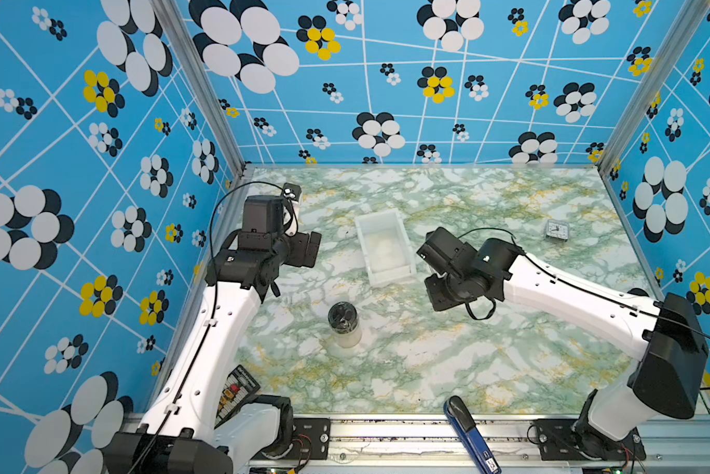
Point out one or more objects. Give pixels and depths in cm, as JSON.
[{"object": "white jar black lid", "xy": [343, 318], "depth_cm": 79.7}, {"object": "small grey square box", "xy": [559, 230], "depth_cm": 104.1}]
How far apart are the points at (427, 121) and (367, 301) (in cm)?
55.1
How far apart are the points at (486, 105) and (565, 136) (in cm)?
28.5
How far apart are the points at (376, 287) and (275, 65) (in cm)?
63.2
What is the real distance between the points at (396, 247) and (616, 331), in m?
0.635
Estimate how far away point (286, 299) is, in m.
0.945
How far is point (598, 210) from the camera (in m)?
1.112
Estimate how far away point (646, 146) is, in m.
1.066
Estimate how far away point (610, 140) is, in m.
1.173
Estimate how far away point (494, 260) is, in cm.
55.7
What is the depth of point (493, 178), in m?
1.197
